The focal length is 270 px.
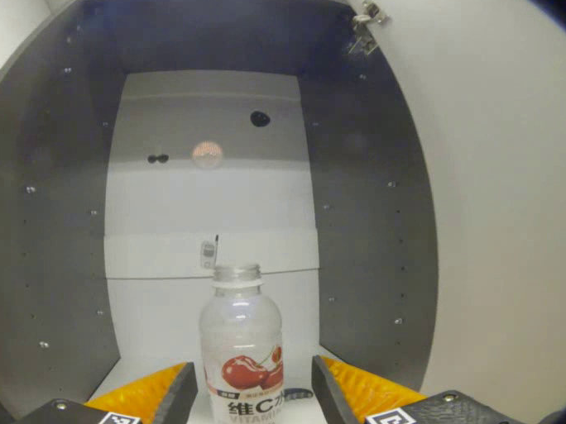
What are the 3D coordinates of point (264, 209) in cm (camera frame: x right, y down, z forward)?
(-3.3, -0.5, 47.5)

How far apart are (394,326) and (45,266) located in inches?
15.68

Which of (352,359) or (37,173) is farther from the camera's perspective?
(352,359)

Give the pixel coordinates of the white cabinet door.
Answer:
(530, 204)

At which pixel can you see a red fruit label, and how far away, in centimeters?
(242,365), 16.5 centimeters

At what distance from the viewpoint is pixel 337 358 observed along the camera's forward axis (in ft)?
1.270

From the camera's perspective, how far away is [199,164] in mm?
450

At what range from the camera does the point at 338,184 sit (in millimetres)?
411

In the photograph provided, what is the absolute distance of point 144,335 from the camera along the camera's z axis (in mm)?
371

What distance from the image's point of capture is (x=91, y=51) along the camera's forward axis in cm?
24.3

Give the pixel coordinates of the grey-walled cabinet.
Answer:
[208, 204]

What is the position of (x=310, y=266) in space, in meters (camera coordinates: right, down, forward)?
(0.053, 0.115, 0.483)

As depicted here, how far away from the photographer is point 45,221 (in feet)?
0.638

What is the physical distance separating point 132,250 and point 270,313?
315 millimetres

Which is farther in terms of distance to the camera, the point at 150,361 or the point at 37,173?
the point at 150,361

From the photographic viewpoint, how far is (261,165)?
0.485m

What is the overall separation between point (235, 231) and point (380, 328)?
295 mm

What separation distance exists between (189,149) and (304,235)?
0.280 meters

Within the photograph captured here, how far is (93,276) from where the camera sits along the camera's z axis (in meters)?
0.306
